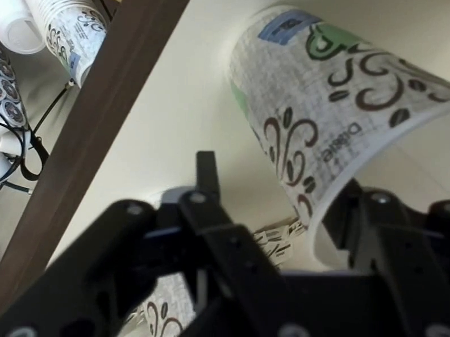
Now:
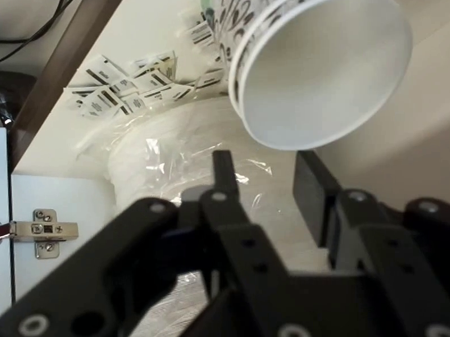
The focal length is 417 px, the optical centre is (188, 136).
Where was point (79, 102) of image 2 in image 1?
out of view
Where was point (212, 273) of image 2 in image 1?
on the gripper
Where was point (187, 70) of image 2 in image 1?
hidden
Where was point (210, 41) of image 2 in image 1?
hidden
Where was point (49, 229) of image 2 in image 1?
out of view
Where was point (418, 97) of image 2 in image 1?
hidden
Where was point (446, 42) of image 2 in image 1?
hidden
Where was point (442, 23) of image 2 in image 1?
hidden
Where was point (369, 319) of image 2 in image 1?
on the gripper
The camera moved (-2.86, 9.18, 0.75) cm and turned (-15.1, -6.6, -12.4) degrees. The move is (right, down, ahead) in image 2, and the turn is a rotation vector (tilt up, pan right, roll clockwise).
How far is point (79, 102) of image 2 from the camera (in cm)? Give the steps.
Same point in image 1: out of view, so can't triangulate
Estimated depth ~ 37.1 cm
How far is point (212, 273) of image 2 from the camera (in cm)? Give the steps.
Same point in image 1: it moves with the camera, so can't triangulate
Estimated depth ~ 11.0 cm
